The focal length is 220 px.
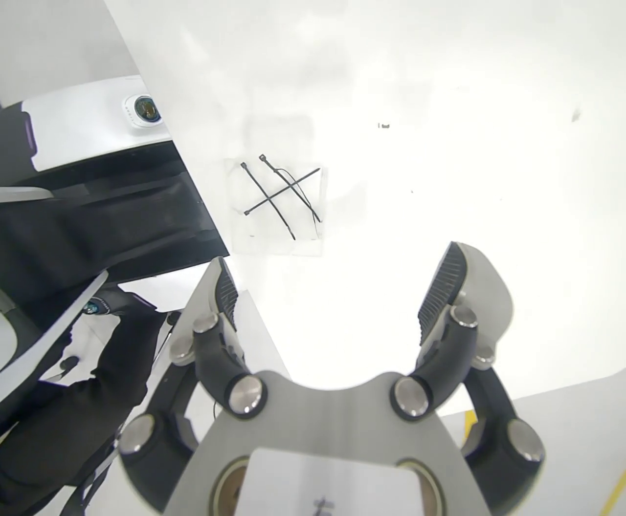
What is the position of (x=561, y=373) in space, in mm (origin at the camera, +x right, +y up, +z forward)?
(403, -231, 381)

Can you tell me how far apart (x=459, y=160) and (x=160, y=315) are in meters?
0.98

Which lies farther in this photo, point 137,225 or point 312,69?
point 137,225

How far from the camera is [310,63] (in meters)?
0.20

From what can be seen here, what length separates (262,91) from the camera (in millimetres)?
207

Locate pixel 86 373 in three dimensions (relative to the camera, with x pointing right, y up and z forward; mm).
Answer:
(-1310, -703, 1159)

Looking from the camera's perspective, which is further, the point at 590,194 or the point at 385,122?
the point at 590,194

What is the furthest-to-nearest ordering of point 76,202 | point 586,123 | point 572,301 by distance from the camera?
point 76,202, point 572,301, point 586,123

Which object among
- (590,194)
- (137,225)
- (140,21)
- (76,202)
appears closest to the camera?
(140,21)

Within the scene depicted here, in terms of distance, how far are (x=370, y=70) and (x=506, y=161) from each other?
7.06 inches

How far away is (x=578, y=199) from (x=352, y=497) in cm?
38.4

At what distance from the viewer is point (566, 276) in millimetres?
306

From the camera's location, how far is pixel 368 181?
244 mm

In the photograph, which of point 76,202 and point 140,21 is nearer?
point 140,21

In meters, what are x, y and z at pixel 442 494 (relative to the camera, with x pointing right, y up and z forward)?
(0.022, -0.051, 0.044)

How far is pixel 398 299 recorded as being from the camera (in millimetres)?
306

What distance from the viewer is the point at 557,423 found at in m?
1.57

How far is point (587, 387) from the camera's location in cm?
146.7

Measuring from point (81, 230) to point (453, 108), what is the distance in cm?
71.8

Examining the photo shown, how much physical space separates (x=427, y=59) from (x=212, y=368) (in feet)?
0.93

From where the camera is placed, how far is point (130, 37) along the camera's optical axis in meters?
0.18

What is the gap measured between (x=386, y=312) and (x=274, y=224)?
19.9 centimetres

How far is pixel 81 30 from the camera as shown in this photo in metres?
0.67
